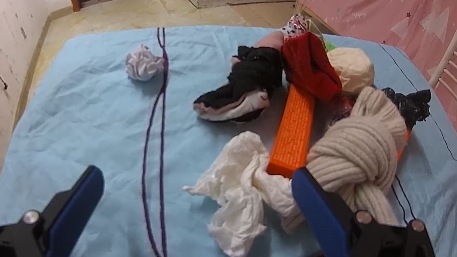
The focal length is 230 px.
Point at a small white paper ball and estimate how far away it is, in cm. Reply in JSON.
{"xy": [144, 62], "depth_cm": 20.0}
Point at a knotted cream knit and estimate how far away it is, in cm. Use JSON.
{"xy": [360, 163], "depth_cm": 9.9}
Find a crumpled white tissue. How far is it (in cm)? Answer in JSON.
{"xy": [240, 192], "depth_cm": 12.3}
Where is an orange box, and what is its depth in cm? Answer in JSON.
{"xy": [295, 130], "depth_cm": 15.1}
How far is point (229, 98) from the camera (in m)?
0.169
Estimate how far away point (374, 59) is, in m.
0.263
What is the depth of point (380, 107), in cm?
12.2
